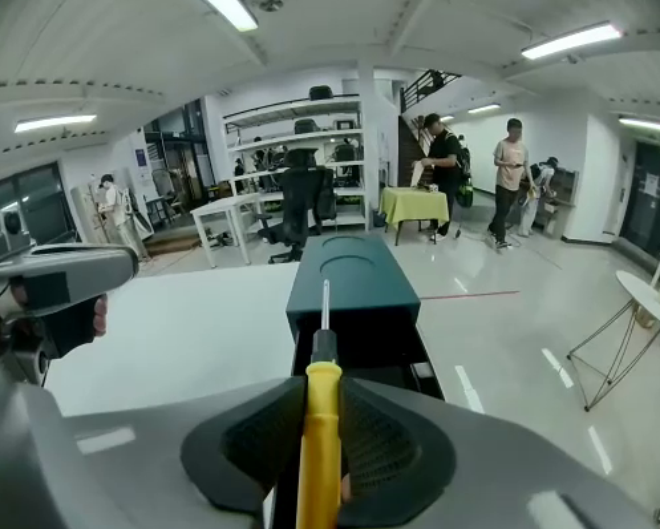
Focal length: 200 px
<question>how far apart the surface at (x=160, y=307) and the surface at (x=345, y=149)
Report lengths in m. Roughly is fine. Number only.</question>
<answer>3.0</answer>
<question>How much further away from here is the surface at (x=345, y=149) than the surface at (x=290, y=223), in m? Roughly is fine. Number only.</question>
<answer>0.9</answer>
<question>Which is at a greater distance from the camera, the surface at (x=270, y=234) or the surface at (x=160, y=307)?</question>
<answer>surface at (x=270, y=234)</answer>
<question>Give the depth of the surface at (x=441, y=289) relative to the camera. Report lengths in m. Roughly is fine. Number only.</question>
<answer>1.7</answer>
